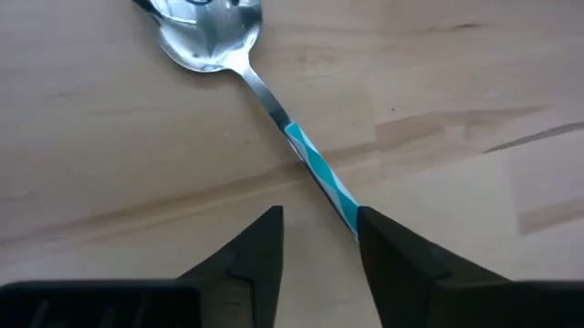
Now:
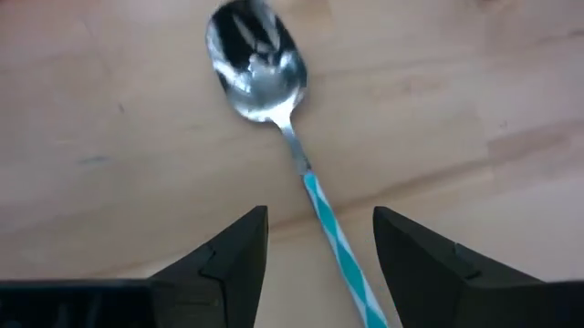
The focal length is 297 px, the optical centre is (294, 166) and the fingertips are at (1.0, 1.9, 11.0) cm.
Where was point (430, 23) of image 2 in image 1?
out of view
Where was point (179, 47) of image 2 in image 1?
out of view
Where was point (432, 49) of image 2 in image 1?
[333, 17]
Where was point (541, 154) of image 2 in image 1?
[421, 143]
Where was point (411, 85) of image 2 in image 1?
[310, 53]
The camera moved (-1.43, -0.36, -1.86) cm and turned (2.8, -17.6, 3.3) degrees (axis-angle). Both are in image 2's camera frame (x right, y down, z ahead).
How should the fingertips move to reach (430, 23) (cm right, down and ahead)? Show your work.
Same point in image 1: out of view, so can't triangulate
Estimated depth ≈ 12.4 cm
Right of the camera = (x − centre x) × depth / focal length = (430 − 294) × 12.4 / 297 = 5.7 cm
Down from the camera = (y − centre y) × depth / focal length = (23 − 166) × 12.4 / 297 = -6.0 cm
Offset = (right, down, depth) − fingertips = (5.7, -6.0, 12.4) − (1.0, 1.9, 11.0) = (4.7, -7.9, 1.4) cm
Would closing now pinch that exact spot? no
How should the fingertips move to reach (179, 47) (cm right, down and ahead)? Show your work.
Same point in image 1: out of view, so can't triangulate
Estimated depth ≈ 13.2 cm
Right of the camera = (x − centre x) × depth / focal length = (179 − 294) × 13.2 / 297 = -5.1 cm
Down from the camera = (y − centre y) × depth / focal length = (47 − 166) × 13.2 / 297 = -5.3 cm
Offset = (right, down, depth) − fingertips = (-5.1, -5.3, 13.2) − (1.0, 1.9, 11.0) = (-6.1, -7.2, 2.2) cm
Would closing now pinch that exact spot? no
